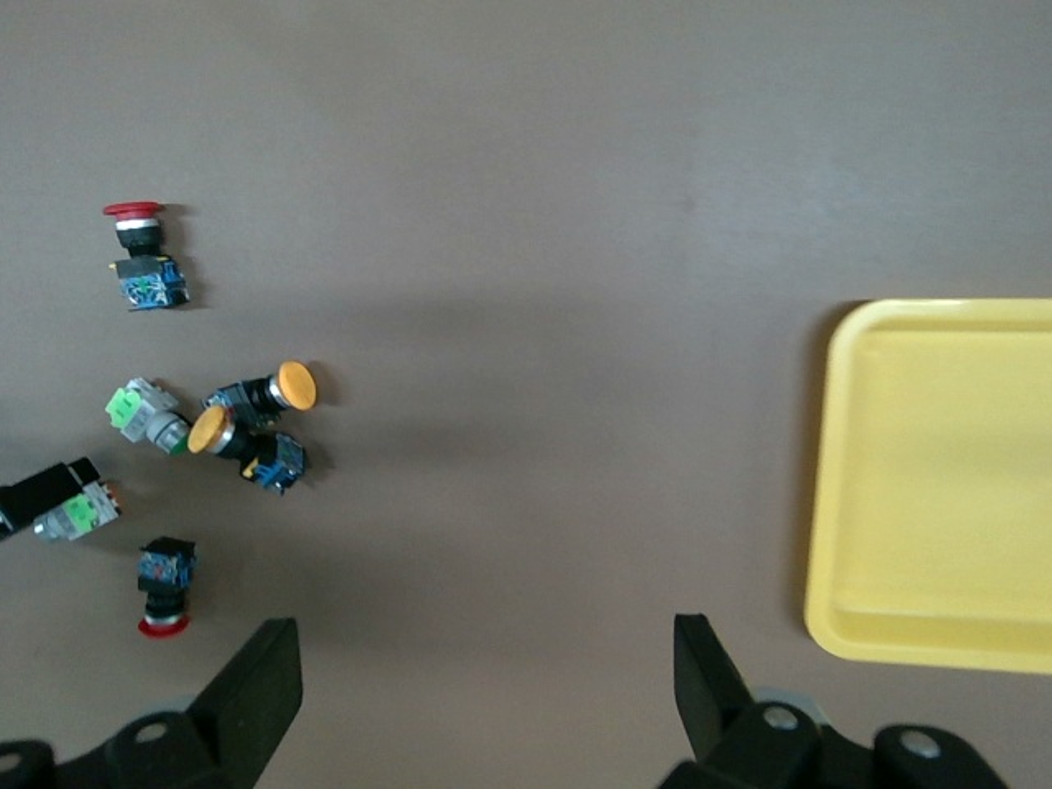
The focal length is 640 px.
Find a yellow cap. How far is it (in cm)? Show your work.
Location: (298, 385)
Edge pixels: (280, 367), (315, 402)
Size in pixels = √((315 − 280)² + (402 − 367)²) = 49 px
Actual size ≈ 3.7 cm
Depth = focal length × actual size / size in pixels = 640 × 3.7 / 49 = 48.3 cm
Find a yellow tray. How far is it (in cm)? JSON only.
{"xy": [929, 571], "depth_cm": 47.1}
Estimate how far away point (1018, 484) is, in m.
0.449
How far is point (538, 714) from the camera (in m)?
0.540
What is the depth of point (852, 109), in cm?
41.1
